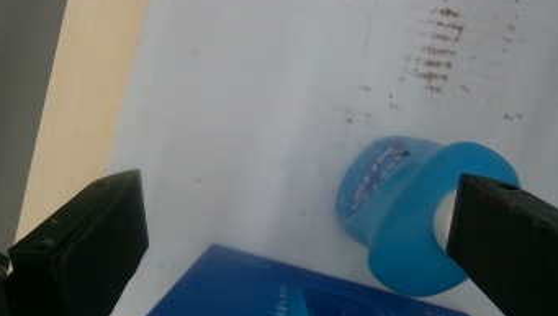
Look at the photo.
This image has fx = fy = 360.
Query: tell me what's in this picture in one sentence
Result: two dark gripper fingers reach over a smudged white surface with a rounded plastic object on the right and a flat item with straight edges at the bottom.
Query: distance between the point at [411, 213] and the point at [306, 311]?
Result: 103 mm.
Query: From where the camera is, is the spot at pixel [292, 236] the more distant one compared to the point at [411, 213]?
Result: Yes.
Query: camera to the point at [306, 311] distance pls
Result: 240 mm.
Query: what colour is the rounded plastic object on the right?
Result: it's bright blue.
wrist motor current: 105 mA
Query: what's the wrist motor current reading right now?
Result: the wrist motor current is 105 mA.
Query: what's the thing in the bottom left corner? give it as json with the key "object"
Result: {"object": "gripper finger"}
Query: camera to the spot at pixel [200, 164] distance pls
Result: 332 mm.
